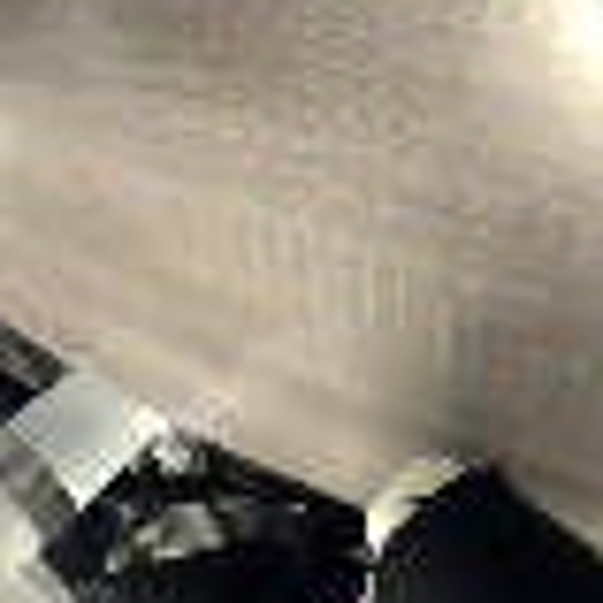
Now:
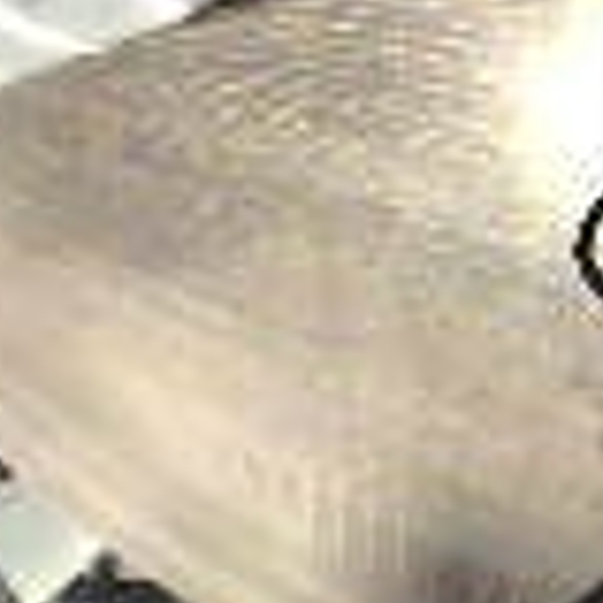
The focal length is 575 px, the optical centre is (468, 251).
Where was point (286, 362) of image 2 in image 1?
[237, 89]
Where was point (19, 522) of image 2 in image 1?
[69, 401]
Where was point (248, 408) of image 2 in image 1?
[215, 155]
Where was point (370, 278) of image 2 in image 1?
out of view
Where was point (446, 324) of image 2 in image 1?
out of view
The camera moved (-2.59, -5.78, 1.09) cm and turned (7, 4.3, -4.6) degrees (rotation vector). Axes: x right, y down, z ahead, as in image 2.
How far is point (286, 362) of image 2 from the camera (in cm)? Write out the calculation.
In image 1: (237, 89)
Lens distortion: too large to triangulate
Depth by eye ≈ 13.4 cm
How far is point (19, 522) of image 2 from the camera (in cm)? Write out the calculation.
In image 1: (69, 401)
Lens distortion: too large to triangulate
Depth by eye ≈ 34.6 cm
